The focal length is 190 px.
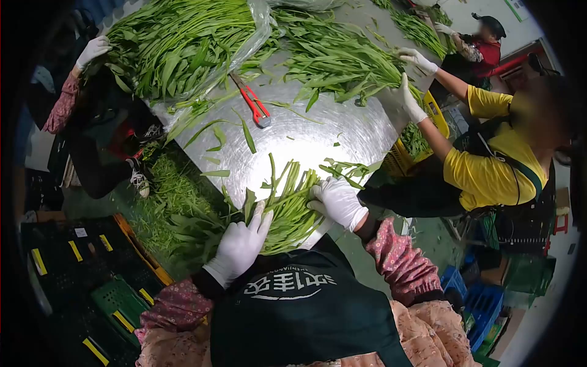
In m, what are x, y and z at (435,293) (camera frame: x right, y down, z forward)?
(0.249, 0.200, 0.230)

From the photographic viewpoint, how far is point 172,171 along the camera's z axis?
0.93 m

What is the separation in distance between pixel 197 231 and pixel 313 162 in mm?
318

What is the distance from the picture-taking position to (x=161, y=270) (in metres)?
0.88

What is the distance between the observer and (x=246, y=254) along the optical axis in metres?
0.32

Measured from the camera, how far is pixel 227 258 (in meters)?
0.30

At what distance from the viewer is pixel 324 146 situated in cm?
49.6

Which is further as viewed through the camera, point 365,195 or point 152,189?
point 365,195

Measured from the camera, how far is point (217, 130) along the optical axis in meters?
0.43

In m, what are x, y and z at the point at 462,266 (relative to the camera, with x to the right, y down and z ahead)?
(2.352, 1.193, 1.717)

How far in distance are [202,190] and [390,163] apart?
108.2cm

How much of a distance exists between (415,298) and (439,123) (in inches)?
48.17

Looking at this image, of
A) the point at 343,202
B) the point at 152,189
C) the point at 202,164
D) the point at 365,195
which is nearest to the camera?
the point at 343,202

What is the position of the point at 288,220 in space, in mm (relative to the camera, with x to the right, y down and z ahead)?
(-24, 80, 405)

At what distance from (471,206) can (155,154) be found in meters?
1.56

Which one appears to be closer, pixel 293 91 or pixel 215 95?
pixel 215 95

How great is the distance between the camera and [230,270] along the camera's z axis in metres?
0.30

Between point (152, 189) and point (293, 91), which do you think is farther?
point (152, 189)

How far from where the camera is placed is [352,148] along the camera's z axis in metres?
0.51

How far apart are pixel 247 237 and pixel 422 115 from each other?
1.901 feet

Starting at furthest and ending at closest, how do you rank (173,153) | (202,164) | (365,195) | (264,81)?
(365,195) > (173,153) > (264,81) > (202,164)

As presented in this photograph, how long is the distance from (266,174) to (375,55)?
46.3cm

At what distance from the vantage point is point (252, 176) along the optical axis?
1.464 feet
